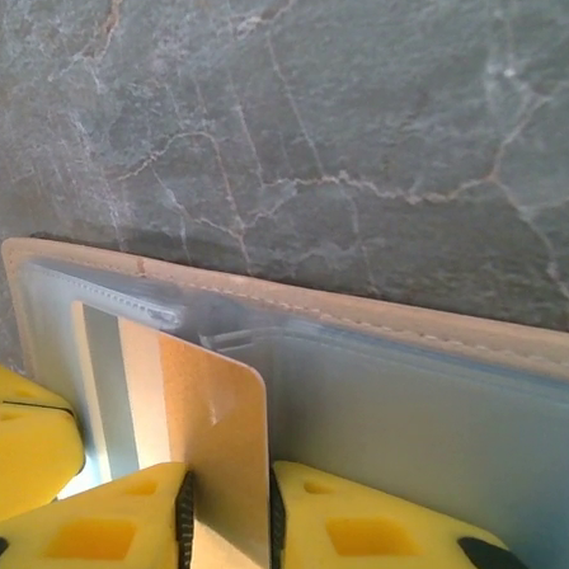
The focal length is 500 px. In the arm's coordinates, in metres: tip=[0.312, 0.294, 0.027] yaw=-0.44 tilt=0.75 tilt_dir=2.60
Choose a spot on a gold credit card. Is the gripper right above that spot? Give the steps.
Gold credit card: at (215, 409)
Spot straight below the gripper: (231, 483)
Gap right in the picture ≈ -0.001 m
Gap up in the picture ≈ 0.018 m
Picture right, in the arm's axes = (cos(yaw), sin(yaw)) = (cos(-0.44), sin(-0.44)) = (0.905, -0.426)
Picture up, in the arm's axes = (-sin(yaw), cos(yaw)) = (0.426, 0.905)
Move = gap right × picture right + gap up × picture up = -0.001 × (0.905, -0.426) + 0.018 × (0.426, 0.905) = (0.007, 0.017) m
New position = tip + move = (0.312, 0.294) + (0.007, 0.017) = (0.319, 0.311) m
Length of the move = √(0.007² + 0.017²) = 0.018 m
Lined up (within 0.02 m)? 0.018 < 0.02, so yes
